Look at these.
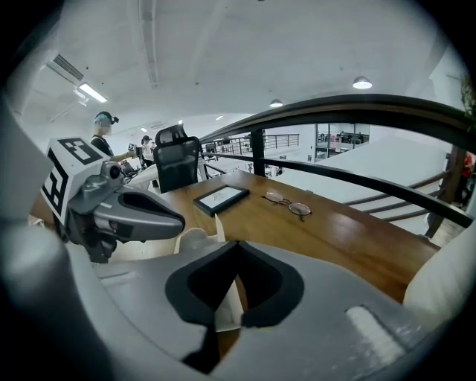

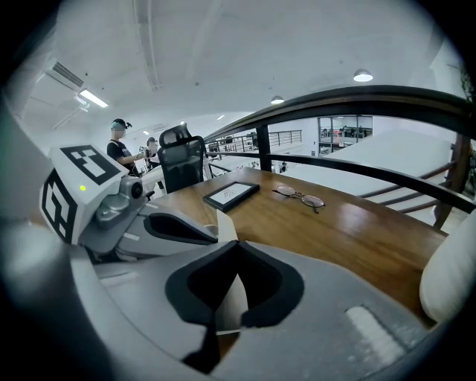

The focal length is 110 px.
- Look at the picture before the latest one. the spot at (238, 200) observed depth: 32.5 cm
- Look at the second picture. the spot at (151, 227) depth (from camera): 9.0 cm
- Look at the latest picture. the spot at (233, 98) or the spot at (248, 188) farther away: The spot at (233, 98)
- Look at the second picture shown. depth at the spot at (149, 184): 96.2 cm
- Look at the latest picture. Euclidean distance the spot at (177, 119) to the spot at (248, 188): 455.6 cm
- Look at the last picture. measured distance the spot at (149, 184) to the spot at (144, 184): 4.6 cm
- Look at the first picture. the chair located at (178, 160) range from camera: 92.9 cm
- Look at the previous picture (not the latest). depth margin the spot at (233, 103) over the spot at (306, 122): 333.3 cm
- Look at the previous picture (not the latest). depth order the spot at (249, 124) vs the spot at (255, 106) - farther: The spot at (255, 106)
